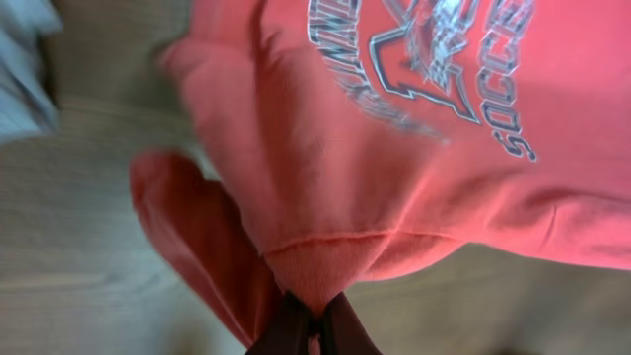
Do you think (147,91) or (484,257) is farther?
(484,257)

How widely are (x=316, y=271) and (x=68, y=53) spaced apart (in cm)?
25.5

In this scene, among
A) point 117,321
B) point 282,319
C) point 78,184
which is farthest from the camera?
point 117,321

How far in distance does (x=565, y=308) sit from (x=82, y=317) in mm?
748

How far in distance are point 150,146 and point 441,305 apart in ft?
1.435

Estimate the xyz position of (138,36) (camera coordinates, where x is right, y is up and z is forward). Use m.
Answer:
(-0.133, 0.106, 0.237)

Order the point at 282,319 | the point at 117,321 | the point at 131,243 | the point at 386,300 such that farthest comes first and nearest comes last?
the point at 386,300
the point at 117,321
the point at 131,243
the point at 282,319

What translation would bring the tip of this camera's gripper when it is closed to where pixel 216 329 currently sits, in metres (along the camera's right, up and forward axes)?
(-0.113, -0.138, 0.266)

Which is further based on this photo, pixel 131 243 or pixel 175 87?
pixel 131 243

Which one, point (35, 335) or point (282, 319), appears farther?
point (35, 335)

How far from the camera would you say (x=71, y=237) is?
27.6 cm

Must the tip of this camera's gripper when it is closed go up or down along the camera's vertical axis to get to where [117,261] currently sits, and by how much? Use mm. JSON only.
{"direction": "down", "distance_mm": 44}

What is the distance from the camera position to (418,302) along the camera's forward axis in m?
0.452

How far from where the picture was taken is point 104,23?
0.228 m

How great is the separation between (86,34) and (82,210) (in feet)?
0.467

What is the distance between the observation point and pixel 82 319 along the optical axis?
308 millimetres

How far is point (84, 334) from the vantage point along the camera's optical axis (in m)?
0.314

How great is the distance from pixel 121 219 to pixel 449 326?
47.7 centimetres

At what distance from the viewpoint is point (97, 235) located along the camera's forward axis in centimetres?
28.2

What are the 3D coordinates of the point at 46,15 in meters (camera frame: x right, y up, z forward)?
(-0.174, 0.105, 0.204)

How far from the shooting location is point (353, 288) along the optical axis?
1.320 ft

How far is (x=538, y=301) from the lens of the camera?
0.549 meters

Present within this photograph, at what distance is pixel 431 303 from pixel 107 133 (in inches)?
17.62

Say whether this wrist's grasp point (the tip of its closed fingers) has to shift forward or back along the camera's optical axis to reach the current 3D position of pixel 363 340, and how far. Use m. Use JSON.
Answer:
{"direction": "back", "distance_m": 0.037}

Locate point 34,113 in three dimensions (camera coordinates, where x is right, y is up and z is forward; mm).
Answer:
(-191, 44, 213)

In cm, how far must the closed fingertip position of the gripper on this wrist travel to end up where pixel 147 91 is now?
23.1

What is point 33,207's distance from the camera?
25.8 cm
